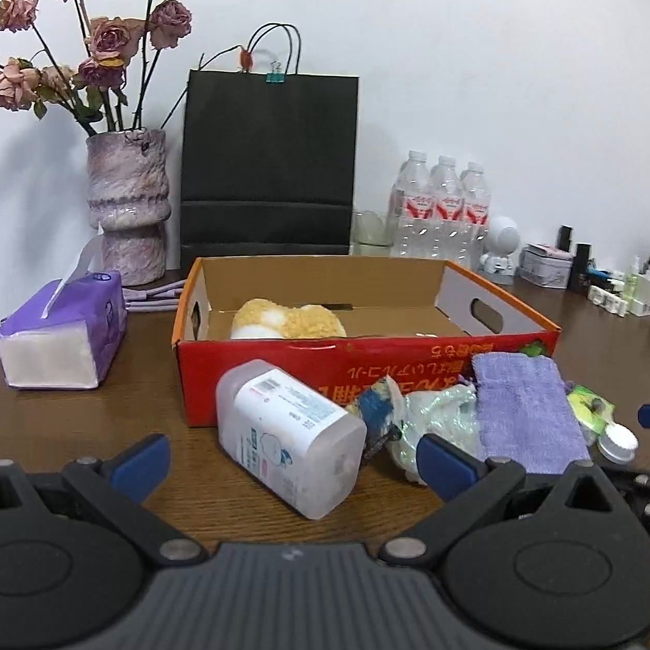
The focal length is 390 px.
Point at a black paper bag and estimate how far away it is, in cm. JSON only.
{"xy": [270, 161], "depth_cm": 51.2}
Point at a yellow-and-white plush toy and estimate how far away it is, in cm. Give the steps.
Pixel: (288, 320)
Endpoints: (233, 318), (339, 319)
Apparent size = √((339 - 233)² + (319 - 318)²) = 106 px
Actual size ≈ 9.5 cm
Distance from the camera = focal length · actual size / apparent size = 390 · 9.5 / 106 = 35.0 cm
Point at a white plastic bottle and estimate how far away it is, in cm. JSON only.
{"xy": [293, 435], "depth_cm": 18.9}
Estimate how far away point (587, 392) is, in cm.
29.3
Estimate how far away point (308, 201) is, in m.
0.541
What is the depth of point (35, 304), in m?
0.309
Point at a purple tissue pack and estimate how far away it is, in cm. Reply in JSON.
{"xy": [61, 337], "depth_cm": 28.1}
